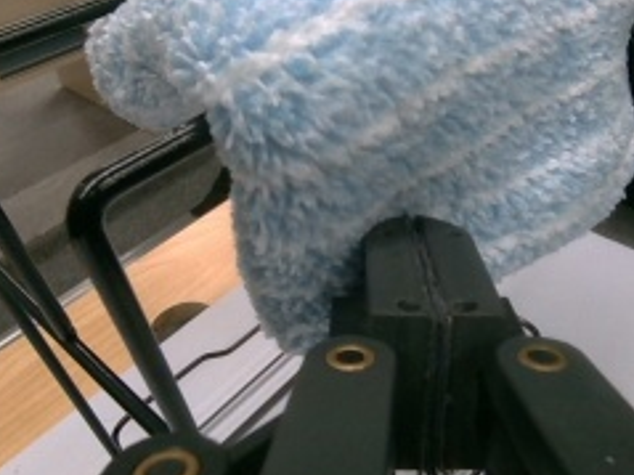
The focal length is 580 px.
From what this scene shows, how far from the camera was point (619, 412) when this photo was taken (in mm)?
57

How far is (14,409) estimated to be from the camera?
0.378 meters

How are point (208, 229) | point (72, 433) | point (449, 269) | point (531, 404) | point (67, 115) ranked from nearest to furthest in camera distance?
point (531, 404) < point (449, 269) < point (72, 433) < point (208, 229) < point (67, 115)

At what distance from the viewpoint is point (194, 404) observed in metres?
0.350

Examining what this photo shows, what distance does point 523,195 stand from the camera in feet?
0.388

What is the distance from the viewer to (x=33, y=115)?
1846mm

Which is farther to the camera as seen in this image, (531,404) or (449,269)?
(449,269)

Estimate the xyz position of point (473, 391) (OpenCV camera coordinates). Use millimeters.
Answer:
(21, 21, 77)

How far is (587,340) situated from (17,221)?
1.440 m

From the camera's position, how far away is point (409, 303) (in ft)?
0.258

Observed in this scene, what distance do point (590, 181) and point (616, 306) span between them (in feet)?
0.995

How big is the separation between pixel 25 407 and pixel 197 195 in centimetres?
121.4

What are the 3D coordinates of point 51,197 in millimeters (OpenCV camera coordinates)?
(-686, -104, 1537)

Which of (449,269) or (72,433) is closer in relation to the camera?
(449,269)

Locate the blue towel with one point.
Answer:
(415,86)

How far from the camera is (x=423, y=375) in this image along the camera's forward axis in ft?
0.256

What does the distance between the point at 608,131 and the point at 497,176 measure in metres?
0.035

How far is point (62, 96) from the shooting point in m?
1.929
